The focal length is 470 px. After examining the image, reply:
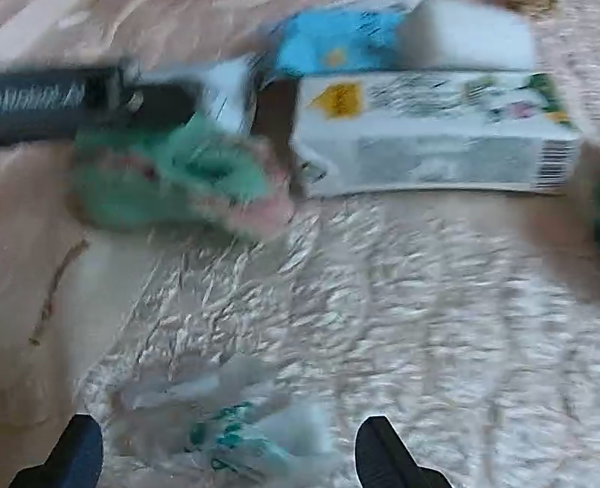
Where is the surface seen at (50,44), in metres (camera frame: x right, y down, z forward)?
(-0.282, -0.251, 0.464)

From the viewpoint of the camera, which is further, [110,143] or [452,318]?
[110,143]

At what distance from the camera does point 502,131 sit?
16.5cm

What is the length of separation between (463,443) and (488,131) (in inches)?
4.42

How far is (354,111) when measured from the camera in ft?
0.61

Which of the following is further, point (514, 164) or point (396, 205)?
point (396, 205)

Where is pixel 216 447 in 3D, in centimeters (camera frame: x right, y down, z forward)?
(-2.7, 6.9, 14.7)

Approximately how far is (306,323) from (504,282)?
0.258 feet

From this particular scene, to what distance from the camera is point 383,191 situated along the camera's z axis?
204 millimetres

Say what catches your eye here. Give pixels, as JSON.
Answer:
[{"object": "crumpled clear wrapper", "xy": [232, 421]}]

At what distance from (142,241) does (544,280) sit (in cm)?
18.0

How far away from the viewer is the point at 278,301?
0.591 ft

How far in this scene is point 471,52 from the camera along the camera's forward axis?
0.18 m

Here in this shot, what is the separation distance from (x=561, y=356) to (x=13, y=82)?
188 millimetres

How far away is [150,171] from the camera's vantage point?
7.26 inches

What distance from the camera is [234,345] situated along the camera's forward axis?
17.2cm

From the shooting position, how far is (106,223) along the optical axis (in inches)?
8.34
